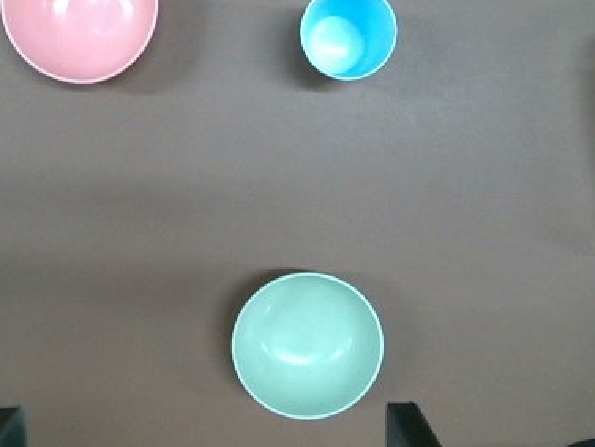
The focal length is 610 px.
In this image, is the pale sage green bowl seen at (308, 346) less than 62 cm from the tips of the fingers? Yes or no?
yes
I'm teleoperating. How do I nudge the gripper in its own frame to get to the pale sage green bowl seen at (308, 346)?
7.3 cm to the right, 14.1 cm down, 41.2 cm forward
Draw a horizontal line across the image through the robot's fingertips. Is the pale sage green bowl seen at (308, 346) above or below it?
above
